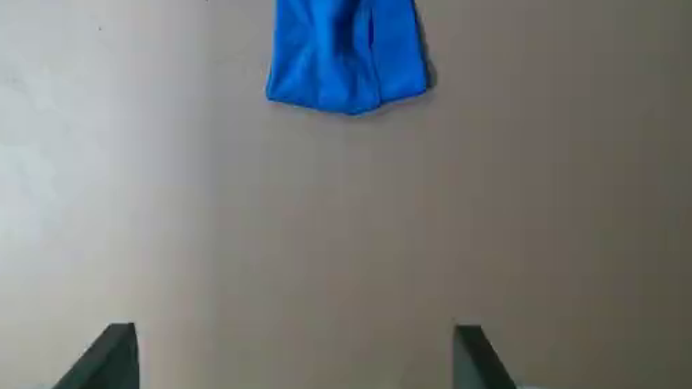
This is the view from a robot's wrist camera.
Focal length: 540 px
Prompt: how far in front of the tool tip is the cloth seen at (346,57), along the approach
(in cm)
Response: 39.0

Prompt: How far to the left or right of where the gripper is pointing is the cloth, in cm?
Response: 2.5 right

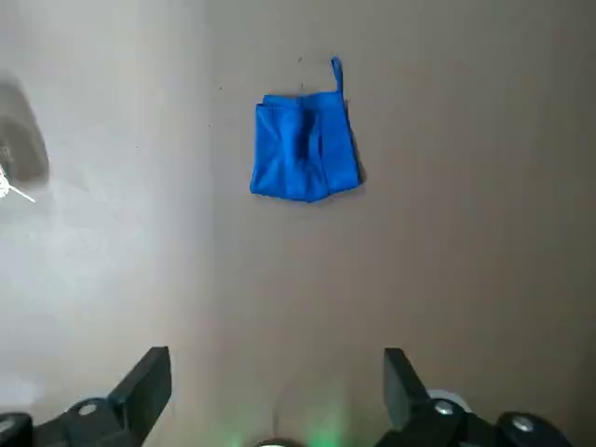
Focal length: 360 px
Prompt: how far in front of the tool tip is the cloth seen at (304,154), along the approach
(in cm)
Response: 39.0

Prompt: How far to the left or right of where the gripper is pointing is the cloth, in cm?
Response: 1.5 right

